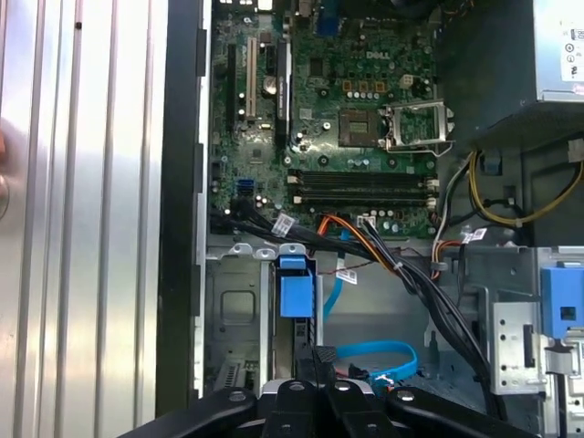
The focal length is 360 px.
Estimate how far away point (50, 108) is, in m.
0.392
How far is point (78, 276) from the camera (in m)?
0.380
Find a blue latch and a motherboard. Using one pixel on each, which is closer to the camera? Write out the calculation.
Blue latch: at (562, 283), depth ≈ 23.6 cm
Motherboard: at (311, 141), depth ≈ 38.8 cm
Comparison: 23.6 < 38.8
Answer: blue latch
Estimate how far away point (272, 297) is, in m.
0.243
